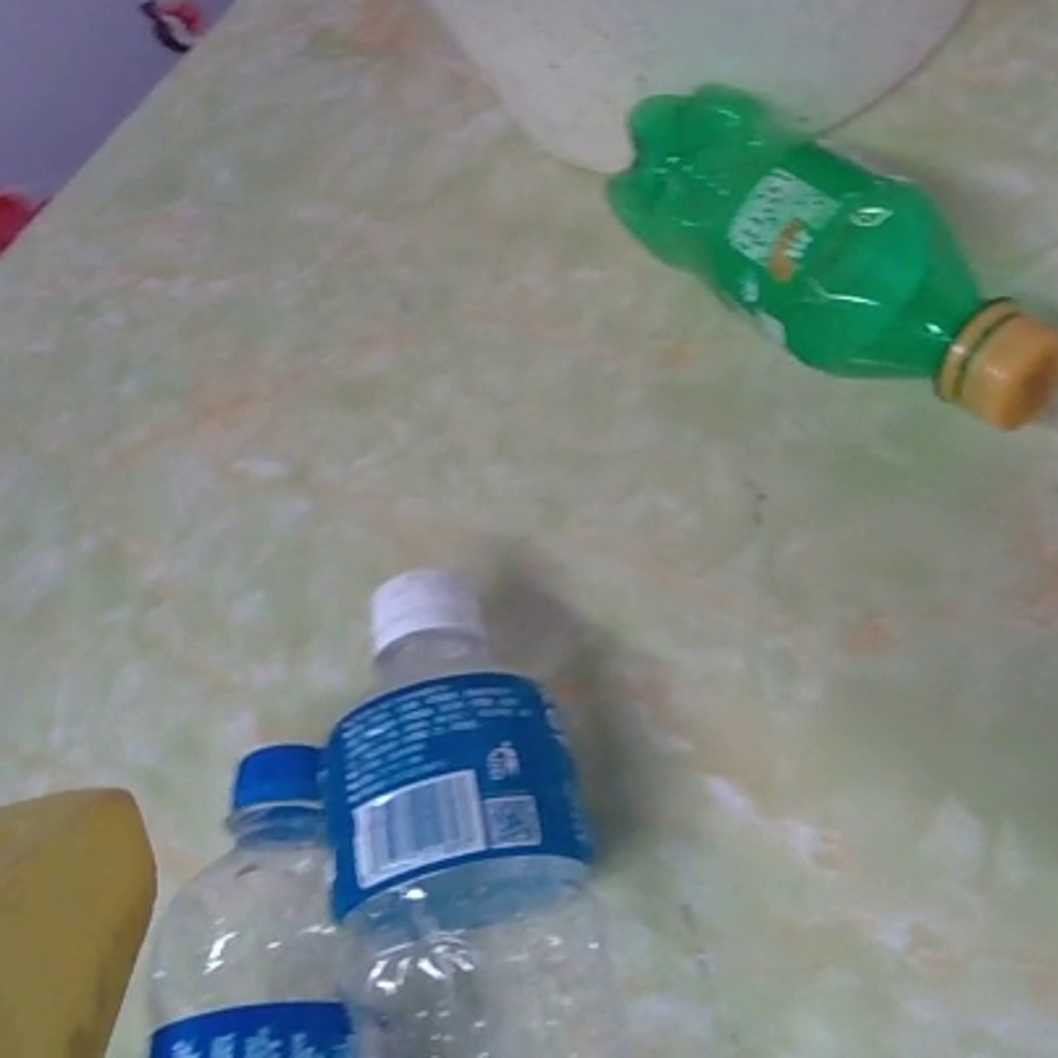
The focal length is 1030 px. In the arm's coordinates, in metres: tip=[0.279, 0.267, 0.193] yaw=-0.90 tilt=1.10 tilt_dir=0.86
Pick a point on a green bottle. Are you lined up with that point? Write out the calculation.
Green bottle: pixel (830, 250)
Spot straight below the gripper: (942, 1027)
Offset right in the image: about 0.013 m, after correcting for the viewing angle (in raw pixels, the point is left of the landing spot)
Offset up in the image: about 0.179 m
Image right, in the arm's axes = (cos(yaw), sin(yaw)) = (cos(-0.90), sin(-0.90)) = (0.622, -0.783)
Image up, in the arm's axes = (-sin(yaw), cos(yaw)) = (0.783, 0.622)
Move = offset right * image right + offset up * image up = 0.013 * (0.622, -0.783) + 0.179 * (0.783, 0.622) = (0.148, 0.101) m
Target = tip + move = (0.279, 0.267) + (0.148, 0.101) = (0.427, 0.368) m
Distance to move = sqrt(0.148^2 + 0.101^2) = 0.179 m
Lined up (within 0.02 m)? 0.179 >= 0.02, so no
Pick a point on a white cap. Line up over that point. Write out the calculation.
White cap: pixel (423, 599)
Spot straight below the gripper: (942, 1027)
Offset right in the image: about -0.115 m
Offset up in the image: about 0.106 m
Image right, in the arm's axes = (cos(yaw), sin(yaw)) = (cos(-0.90), sin(-0.90)) = (0.622, -0.783)
Image up, in the arm's axes = (-sin(yaw), cos(yaw)) = (0.783, 0.622)
Move = offset right * image right + offset up * image up = -0.115 * (0.622, -0.783) + 0.106 * (0.783, 0.622) = (0.011, 0.156) m
Target = tip + move = (0.279, 0.267) + (0.011, 0.156) = (0.290, 0.423) m
Distance to move = sqrt(0.011^2 + 0.156^2) = 0.156 m
Already lined up (within 0.02 m)? 0.156 >= 0.02, so no
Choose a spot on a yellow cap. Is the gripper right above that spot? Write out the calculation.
Yellow cap: pixel (1006, 363)
Spot straight below the gripper: (942, 1027)
Offset right in the image: about 0.049 m
Offset up in the image: about 0.140 m
Image right, in the arm's axes = (cos(yaw), sin(yaw)) = (cos(-0.90), sin(-0.90)) = (0.622, -0.783)
Image up, in the arm's axes = (-sin(yaw), cos(yaw)) = (0.783, 0.622)
Move = offset right * image right + offset up * image up = 0.049 * (0.622, -0.783) + 0.140 * (0.783, 0.622) = (0.140, 0.049) m
Target = tip + move = (0.279, 0.267) + (0.140, 0.049) = (0.419, 0.316) m
Distance to move = sqrt(0.140^2 + 0.049^2) = 0.148 m
Lined up (within 0.02 m)? 0.148 >= 0.02, so no
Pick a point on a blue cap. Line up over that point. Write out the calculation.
Blue cap: pixel (276, 775)
Spot straight below the gripper: (942, 1027)
Offset right in the image: about -0.163 m
Offset up in the image: about 0.065 m
Image right, in the arm's axes = (cos(yaw), sin(yaw)) = (cos(-0.90), sin(-0.90)) = (0.622, -0.783)
Image up, in the arm's axes = (-sin(yaw), cos(yaw)) = (0.783, 0.622)
Move = offset right * image right + offset up * image up = -0.163 * (0.622, -0.783) + 0.065 * (0.783, 0.622) = (-0.050, 0.168) m
Target = tip + move = (0.279, 0.267) + (-0.050, 0.168) = (0.229, 0.435) m
Distance to move = sqrt((-0.050)^2 + 0.168^2) = 0.175 m
Already lined up (within 0.02 m)? 0.175 >= 0.02, so no
